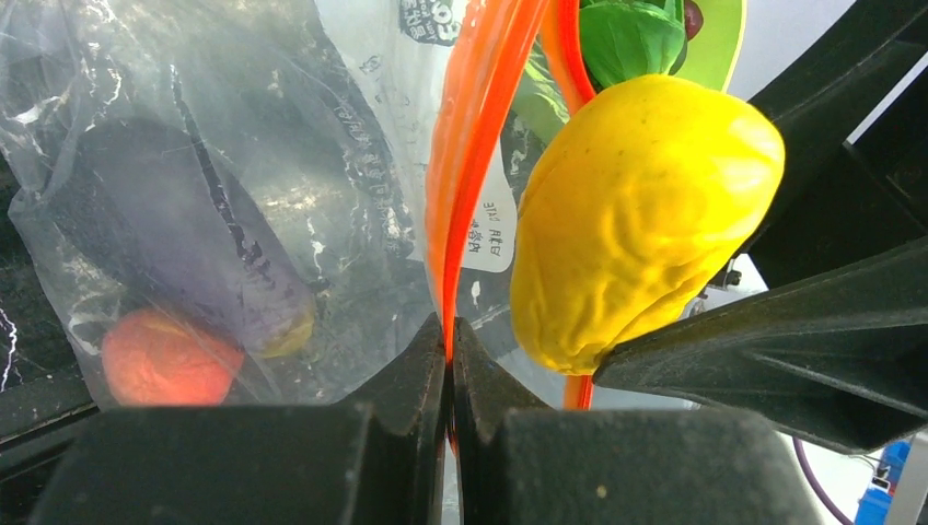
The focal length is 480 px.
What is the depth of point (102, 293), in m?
0.253
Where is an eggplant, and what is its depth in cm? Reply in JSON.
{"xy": [149, 207], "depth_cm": 24.7}
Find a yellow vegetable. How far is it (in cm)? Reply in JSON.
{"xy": [659, 172], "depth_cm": 8.4}
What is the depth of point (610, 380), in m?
0.129
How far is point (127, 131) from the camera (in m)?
0.246
